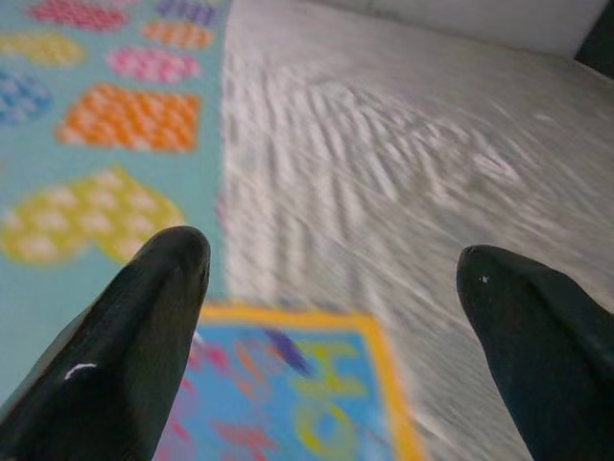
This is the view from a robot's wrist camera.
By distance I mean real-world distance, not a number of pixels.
Operator: How far is the point at (85, 138) to the point at (277, 376)?
Robot: 30 centimetres.
Operator: Which of the point at (560, 351) and the point at (277, 376) is at the front, depth-wise?
Robot: The point at (560, 351).
Operator: depth of the point at (199, 385)
Robot: 21 centimetres.
Operator: Guess how far the point at (179, 323) is from the lens.
Robot: 8 centimetres.
